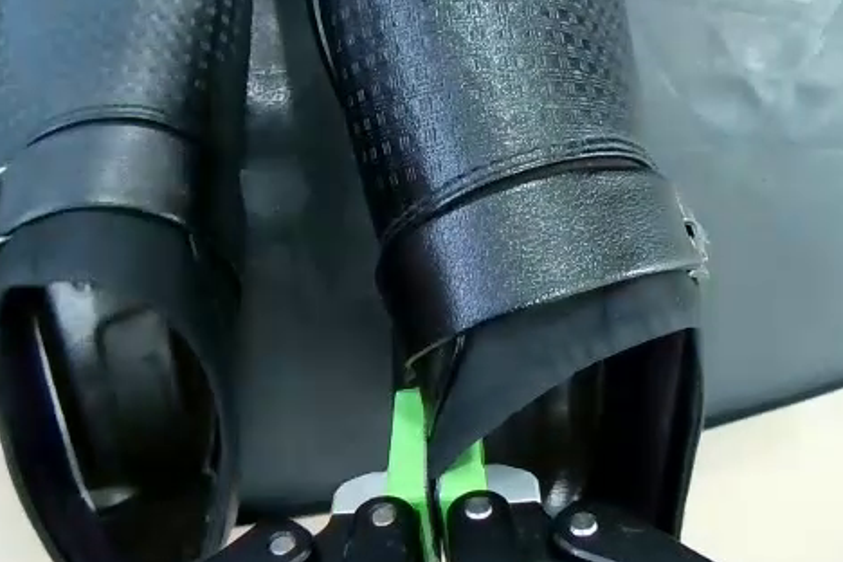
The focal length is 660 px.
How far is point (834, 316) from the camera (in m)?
0.327
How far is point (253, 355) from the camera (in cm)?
24.0
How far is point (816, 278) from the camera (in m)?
0.315
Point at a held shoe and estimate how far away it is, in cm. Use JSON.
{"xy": [521, 116], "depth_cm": 11.6}
